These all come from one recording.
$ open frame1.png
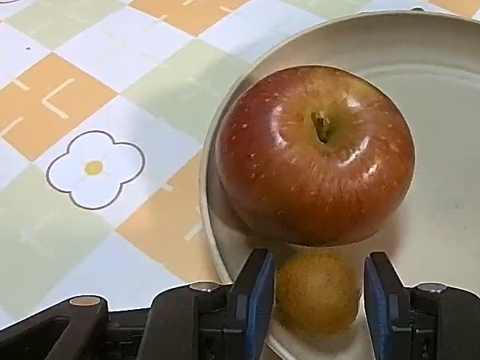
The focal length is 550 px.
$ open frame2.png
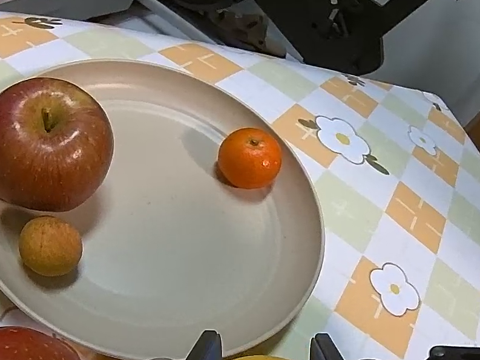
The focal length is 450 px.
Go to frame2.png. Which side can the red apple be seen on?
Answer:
left
